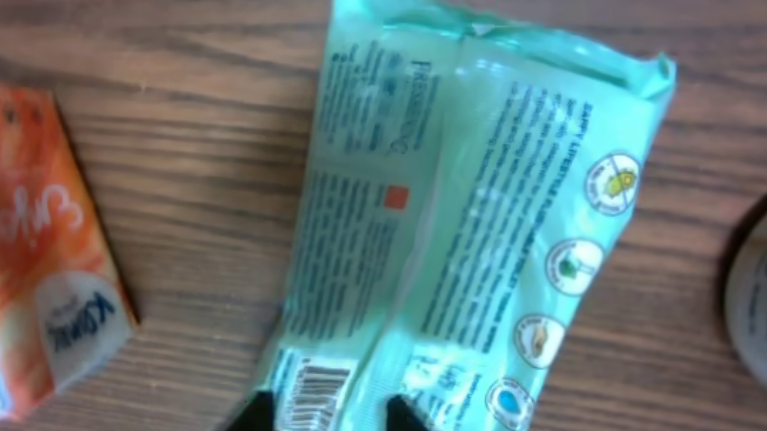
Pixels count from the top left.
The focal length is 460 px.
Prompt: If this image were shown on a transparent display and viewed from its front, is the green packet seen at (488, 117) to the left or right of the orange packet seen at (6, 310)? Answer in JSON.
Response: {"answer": "right"}

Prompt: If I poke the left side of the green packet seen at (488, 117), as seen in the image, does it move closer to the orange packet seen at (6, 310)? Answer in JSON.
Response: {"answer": "no"}

